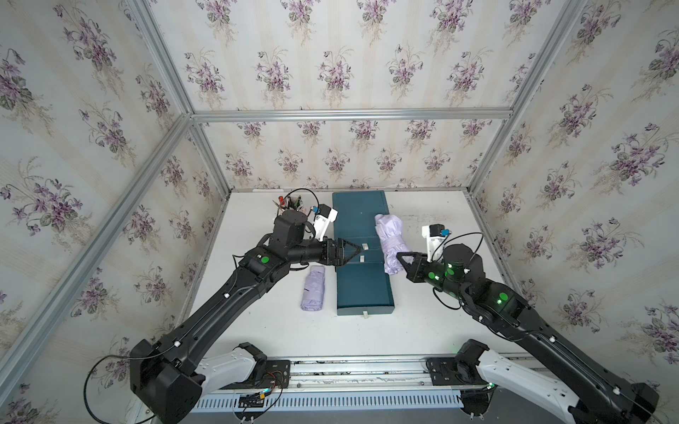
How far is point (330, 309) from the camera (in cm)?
87.0
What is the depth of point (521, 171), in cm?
97.3
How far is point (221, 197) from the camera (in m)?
1.24
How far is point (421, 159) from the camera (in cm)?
116.4
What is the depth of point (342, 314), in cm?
84.8
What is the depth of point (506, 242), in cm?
105.7
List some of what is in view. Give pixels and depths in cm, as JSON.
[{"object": "aluminium rail beam", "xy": [385, 374], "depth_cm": 76.1}]
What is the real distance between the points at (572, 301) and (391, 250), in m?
0.58
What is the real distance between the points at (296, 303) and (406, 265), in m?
0.42
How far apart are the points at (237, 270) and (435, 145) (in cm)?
94.5
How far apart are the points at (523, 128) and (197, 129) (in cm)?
122.0
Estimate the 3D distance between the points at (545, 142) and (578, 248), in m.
0.36
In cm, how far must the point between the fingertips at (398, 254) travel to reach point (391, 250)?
2.3
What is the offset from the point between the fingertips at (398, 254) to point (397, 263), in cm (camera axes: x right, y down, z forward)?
-0.8, 1.9, -2.1
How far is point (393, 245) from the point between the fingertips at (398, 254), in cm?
3.0
